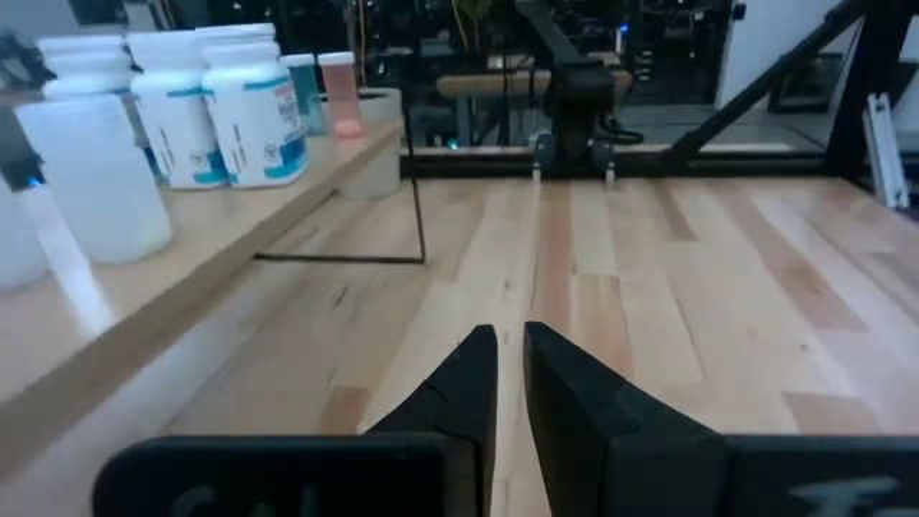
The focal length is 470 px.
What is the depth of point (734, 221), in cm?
53.4
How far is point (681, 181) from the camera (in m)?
0.666
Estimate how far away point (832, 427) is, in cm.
27.1
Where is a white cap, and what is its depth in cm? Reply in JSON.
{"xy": [336, 58], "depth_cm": 34.9}
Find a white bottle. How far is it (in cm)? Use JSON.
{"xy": [167, 91], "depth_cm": 24.3}
